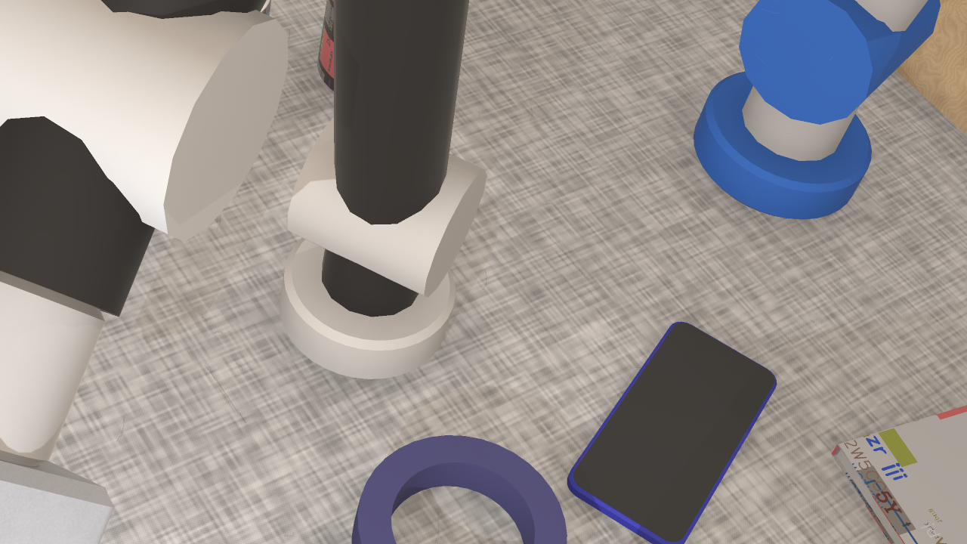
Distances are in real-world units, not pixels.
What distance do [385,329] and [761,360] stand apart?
0.25 meters

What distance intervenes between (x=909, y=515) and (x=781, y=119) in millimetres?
277

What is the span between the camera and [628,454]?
2.668ft

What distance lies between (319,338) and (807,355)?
314 millimetres

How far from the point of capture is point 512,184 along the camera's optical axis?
0.95 meters

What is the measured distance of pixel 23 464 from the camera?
1.414ft

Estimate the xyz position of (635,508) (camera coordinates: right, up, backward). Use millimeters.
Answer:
(84, -131, -790)

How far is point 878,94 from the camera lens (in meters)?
1.09

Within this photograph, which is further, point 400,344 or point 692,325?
point 692,325

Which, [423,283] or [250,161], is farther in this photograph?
[423,283]

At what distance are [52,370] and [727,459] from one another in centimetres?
48.7

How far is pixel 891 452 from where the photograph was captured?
849mm

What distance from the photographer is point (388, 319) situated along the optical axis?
80.7 cm

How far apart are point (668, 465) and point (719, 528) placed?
0.04 m

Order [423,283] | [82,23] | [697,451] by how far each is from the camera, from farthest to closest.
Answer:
1. [697,451]
2. [423,283]
3. [82,23]

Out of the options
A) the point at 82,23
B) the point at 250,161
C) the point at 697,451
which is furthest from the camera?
the point at 697,451

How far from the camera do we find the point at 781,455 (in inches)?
33.29

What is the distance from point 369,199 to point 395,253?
0.126 feet

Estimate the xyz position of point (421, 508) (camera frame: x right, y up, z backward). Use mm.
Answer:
(-33, -128, -772)

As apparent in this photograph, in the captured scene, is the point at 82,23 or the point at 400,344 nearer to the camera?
the point at 82,23

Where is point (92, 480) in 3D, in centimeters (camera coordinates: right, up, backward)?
(-20.3, -10.8, -74.3)

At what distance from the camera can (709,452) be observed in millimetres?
826

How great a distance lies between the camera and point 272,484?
0.76 m
